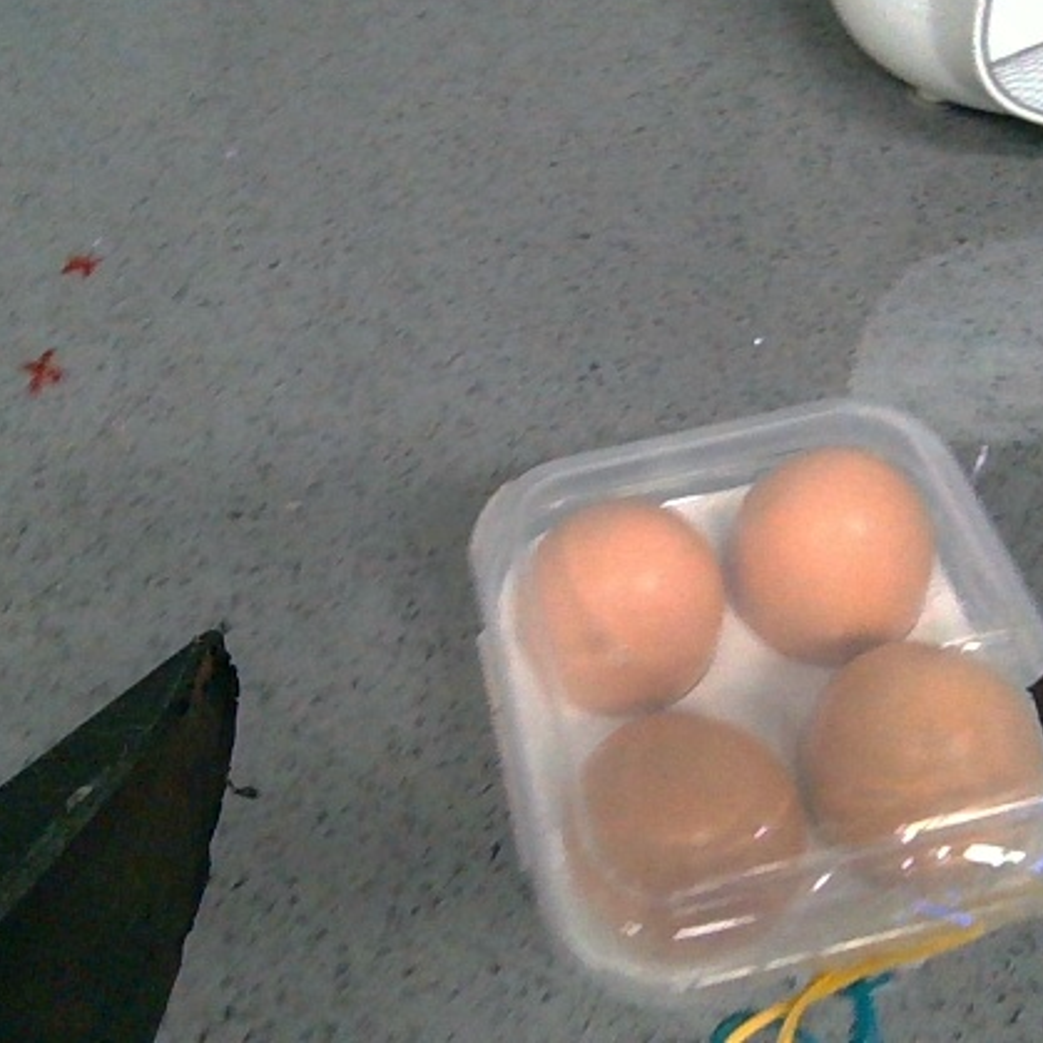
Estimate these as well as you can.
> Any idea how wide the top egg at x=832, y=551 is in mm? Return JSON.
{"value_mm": 38}
